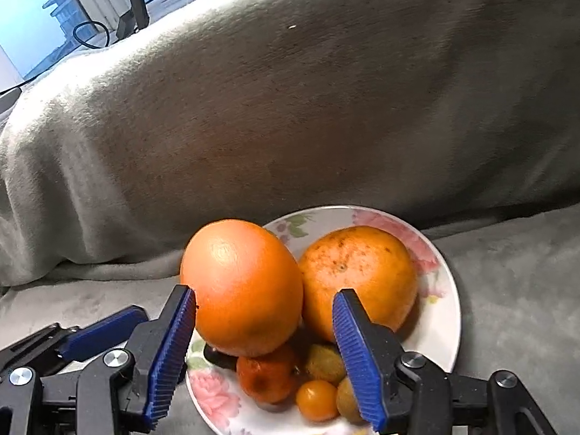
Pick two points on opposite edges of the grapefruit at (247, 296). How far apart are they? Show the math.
True size ~ 7.3 cm
Edges: (221, 220), (267, 353)
Apparent size = sqrt((267 - 221)**2 + (353 - 220)**2) = 141 px
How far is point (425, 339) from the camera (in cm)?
16.2
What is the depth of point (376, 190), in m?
0.215
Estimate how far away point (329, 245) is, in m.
0.184
